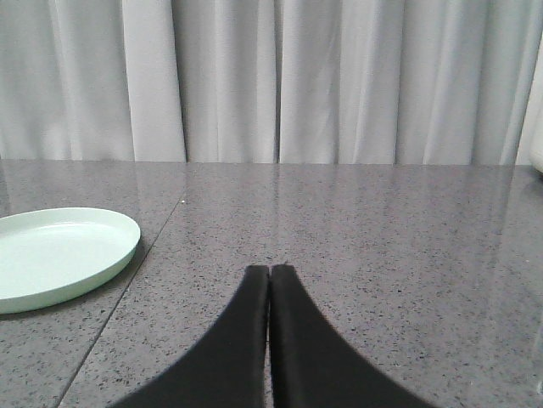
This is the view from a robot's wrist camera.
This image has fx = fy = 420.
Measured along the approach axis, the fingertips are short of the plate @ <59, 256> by 26.4 centimeters.
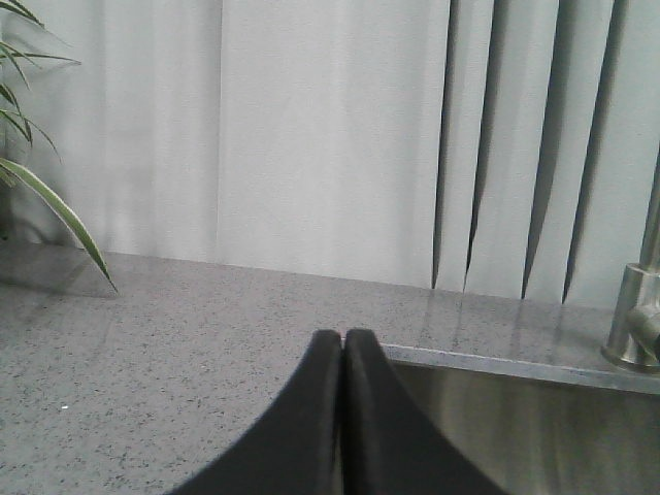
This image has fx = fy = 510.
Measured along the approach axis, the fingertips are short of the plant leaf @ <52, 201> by 35.1 centimeters.
